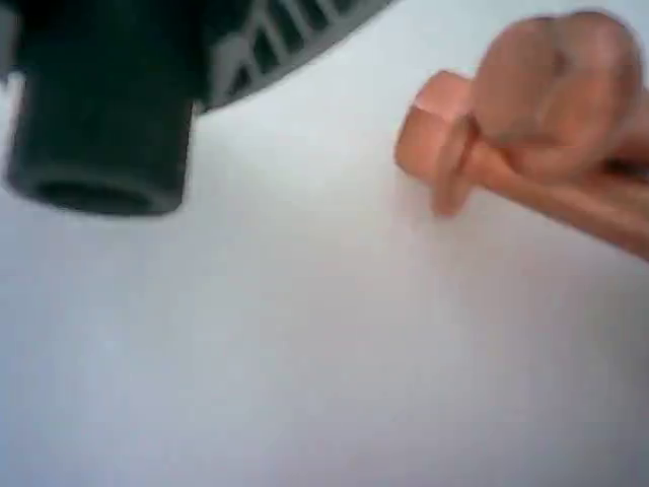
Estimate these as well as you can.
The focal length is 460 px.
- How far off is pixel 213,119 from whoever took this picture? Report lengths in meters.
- 0.139 meters
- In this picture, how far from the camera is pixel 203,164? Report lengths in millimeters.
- 145 millimeters
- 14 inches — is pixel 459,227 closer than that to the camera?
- yes
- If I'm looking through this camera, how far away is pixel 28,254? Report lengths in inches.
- 6.4 inches
